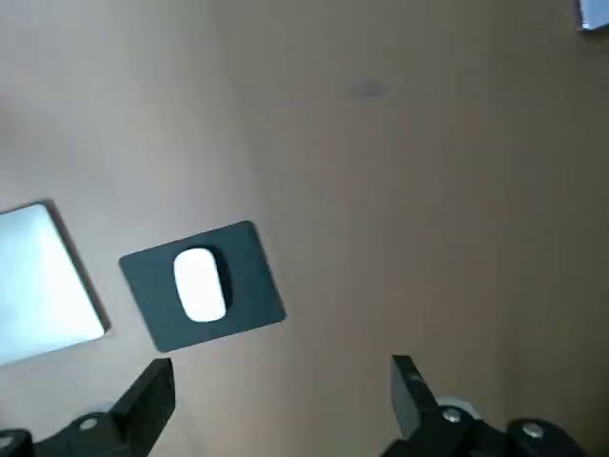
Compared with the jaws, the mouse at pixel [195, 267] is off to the left.
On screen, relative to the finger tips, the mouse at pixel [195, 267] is higher.
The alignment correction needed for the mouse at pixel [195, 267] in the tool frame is 15cm to the left and 4cm down.
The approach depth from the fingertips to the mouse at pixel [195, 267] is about 36cm.
